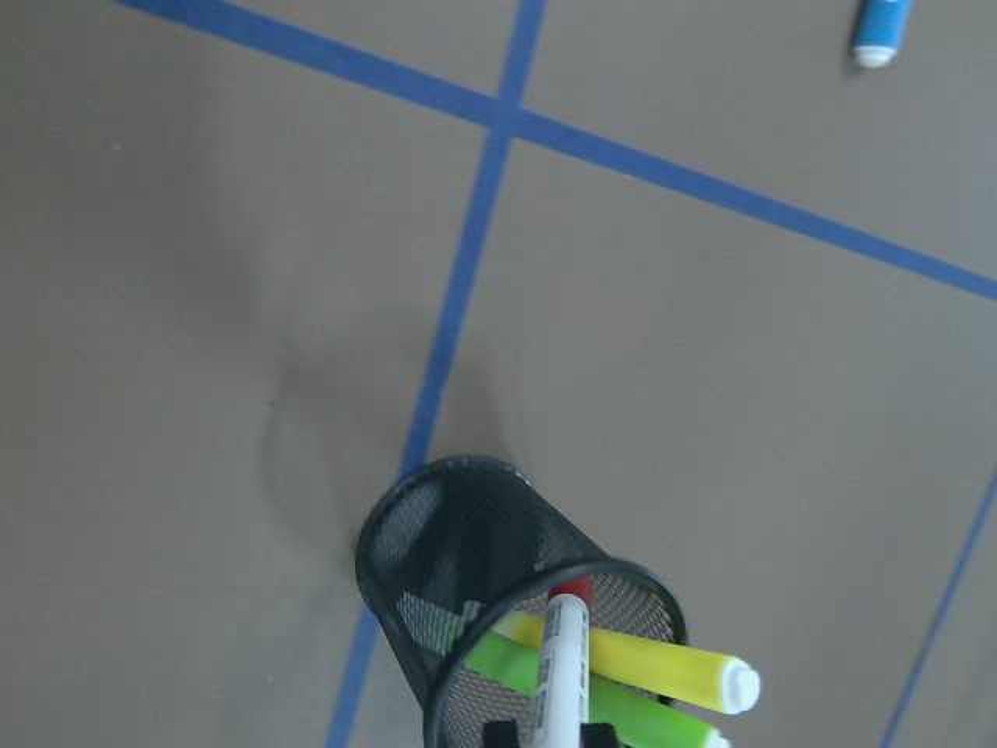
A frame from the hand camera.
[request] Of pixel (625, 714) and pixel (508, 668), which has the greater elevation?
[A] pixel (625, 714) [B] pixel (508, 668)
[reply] [A]
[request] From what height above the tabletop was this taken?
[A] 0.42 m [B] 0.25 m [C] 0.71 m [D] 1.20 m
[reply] [B]
